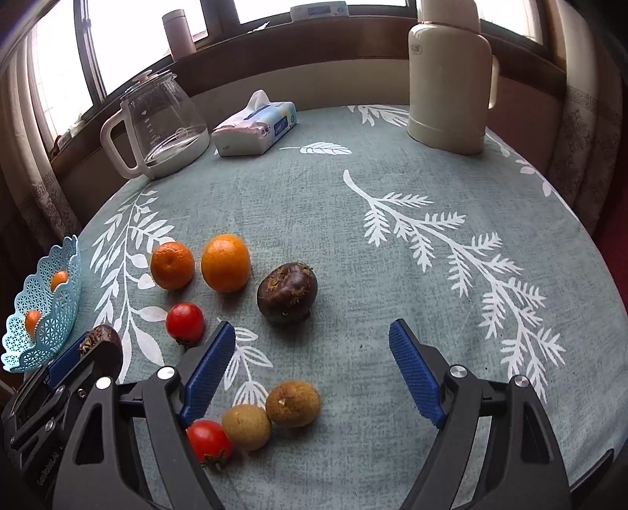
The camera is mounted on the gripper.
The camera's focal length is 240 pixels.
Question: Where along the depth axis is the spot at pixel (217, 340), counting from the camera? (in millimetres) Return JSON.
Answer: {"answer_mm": 97}

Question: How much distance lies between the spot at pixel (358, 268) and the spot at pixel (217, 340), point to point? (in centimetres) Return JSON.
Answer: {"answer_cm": 11}

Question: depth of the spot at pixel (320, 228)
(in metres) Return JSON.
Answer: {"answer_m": 0.20}

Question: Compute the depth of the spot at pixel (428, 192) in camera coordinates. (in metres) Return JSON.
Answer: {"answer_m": 0.21}

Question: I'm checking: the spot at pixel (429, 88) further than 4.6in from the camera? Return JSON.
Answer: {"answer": true}

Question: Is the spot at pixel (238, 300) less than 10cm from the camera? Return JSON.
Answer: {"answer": false}

